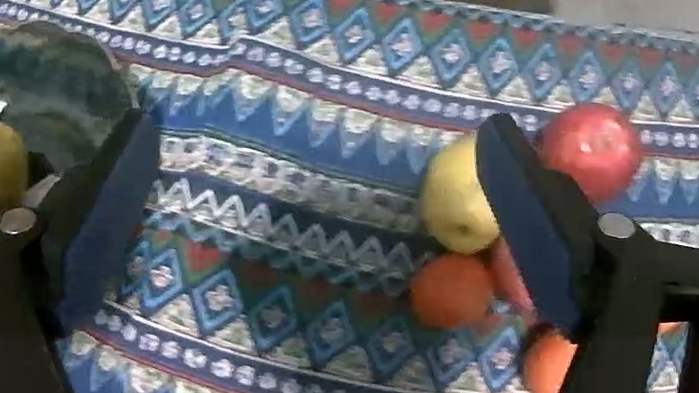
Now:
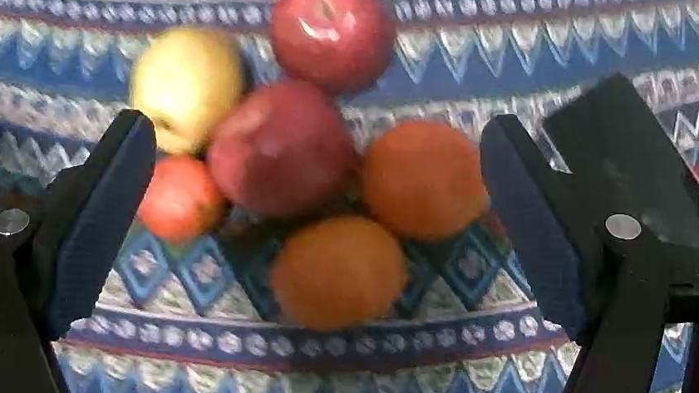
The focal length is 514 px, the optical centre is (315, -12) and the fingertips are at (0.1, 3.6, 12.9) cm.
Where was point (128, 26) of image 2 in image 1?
[393, 111]
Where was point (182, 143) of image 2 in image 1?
[473, 244]
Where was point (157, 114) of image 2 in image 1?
[459, 218]
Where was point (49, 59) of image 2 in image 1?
[307, 131]
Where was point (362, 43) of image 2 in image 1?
[625, 172]
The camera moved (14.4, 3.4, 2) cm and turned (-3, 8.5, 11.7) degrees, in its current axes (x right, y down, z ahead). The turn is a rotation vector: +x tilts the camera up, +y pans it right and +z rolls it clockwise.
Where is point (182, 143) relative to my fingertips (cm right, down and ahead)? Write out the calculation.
Match in image 1: (473, 244)
Lens distortion: too large to triangulate
Depth by eye: about 25.0 cm
Right of the camera: about -6.8 cm
Down from the camera: about 8.0 cm
Offset = (right, down, depth) - fingertips = (-6.8, 8.0, 25.0) - (0.1, 3.6, 12.9) = (-6.9, 4.4, 12.1) cm
Between the fingers? no
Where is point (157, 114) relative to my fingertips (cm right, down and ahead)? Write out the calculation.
Match in image 1: (459, 218)
Lens distortion: too large to triangulate
Depth by eye: about 24.6 cm
Right of the camera: about -8.0 cm
Down from the camera: about 6.4 cm
Offset = (right, down, depth) - fingertips = (-8.0, 6.4, 24.6) - (0.1, 3.6, 12.9) = (-8.1, 2.8, 11.7) cm
Between the fingers? no
